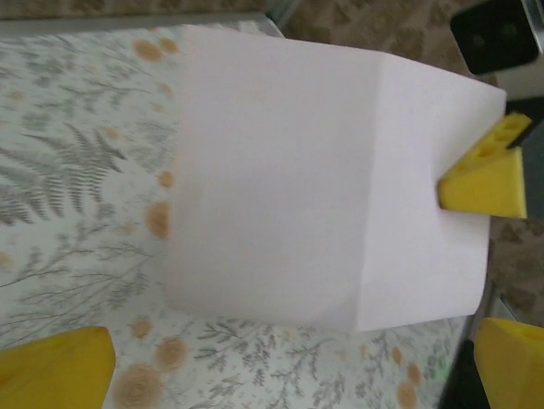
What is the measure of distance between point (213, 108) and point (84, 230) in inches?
10.77

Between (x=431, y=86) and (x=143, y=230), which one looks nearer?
(x=431, y=86)

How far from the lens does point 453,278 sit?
0.583ft

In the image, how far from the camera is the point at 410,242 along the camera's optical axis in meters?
0.16

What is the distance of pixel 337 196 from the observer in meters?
0.15

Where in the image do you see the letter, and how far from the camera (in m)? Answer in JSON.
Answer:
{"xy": [327, 181], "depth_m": 0.151}

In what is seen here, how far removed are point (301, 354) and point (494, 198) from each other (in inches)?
12.88

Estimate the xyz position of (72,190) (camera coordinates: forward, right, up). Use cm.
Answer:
(37.1, -20.3, 1.4)

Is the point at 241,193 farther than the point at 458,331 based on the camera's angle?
No

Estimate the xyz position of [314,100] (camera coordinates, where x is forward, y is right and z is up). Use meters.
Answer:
(0.150, 0.018, 0.043)

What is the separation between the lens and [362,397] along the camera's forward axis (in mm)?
443

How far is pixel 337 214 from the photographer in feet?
0.50

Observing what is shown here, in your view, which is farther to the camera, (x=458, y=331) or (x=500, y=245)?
(x=500, y=245)

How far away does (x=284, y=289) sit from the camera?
0.498 feet

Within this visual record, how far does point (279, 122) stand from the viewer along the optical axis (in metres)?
0.15

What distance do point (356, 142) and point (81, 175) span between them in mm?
332

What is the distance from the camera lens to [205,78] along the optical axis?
14.9cm

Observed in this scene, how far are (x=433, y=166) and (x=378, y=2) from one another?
0.65m
